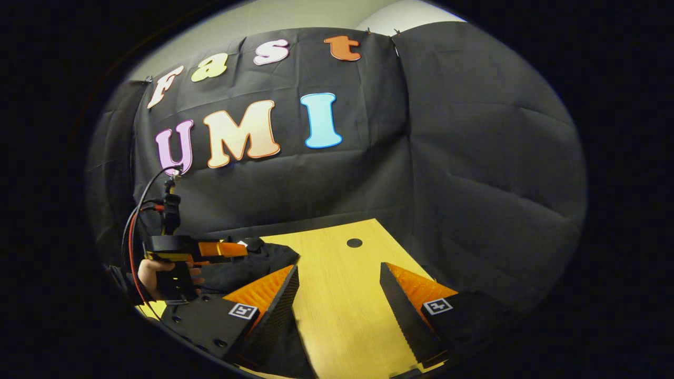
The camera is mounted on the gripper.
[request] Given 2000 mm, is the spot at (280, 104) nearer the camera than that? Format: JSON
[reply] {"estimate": true}
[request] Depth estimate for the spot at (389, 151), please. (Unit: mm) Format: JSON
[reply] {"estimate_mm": 827}
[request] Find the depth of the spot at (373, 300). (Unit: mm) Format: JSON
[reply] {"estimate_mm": 338}
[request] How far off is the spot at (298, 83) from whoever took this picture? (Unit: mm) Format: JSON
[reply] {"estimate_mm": 624}
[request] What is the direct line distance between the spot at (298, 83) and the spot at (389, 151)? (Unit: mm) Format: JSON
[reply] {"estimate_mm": 605}
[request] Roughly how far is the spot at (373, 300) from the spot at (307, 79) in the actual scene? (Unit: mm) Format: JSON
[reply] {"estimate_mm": 1001}
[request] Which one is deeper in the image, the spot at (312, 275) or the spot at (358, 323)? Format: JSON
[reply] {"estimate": "spot at (312, 275)"}
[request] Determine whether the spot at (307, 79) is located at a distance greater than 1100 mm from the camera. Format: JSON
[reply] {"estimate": false}
